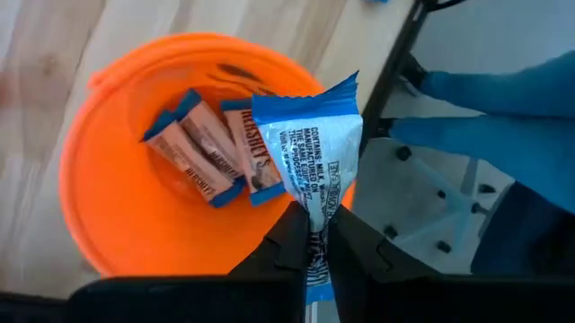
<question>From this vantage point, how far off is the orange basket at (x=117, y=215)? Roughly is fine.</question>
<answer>Around 0.16 metres.</answer>
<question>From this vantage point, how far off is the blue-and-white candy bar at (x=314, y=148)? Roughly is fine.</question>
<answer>Around 0.09 metres.</answer>
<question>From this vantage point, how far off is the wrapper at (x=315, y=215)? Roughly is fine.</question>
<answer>Around 0.09 metres.</answer>
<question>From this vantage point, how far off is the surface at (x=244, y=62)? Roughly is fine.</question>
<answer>Around 0.16 metres.</answer>
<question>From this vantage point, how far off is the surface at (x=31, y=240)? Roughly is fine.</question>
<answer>Around 0.23 metres.</answer>
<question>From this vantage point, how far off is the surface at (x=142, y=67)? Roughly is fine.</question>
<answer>Around 0.13 metres.</answer>
